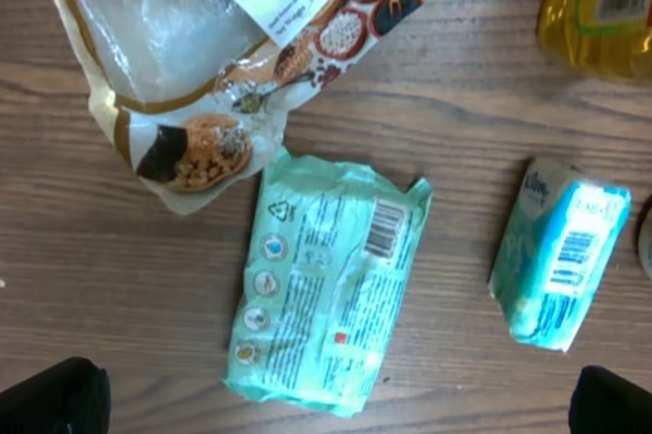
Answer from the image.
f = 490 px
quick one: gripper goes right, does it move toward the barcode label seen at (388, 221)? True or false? True
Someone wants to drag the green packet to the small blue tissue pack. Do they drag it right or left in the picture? Right
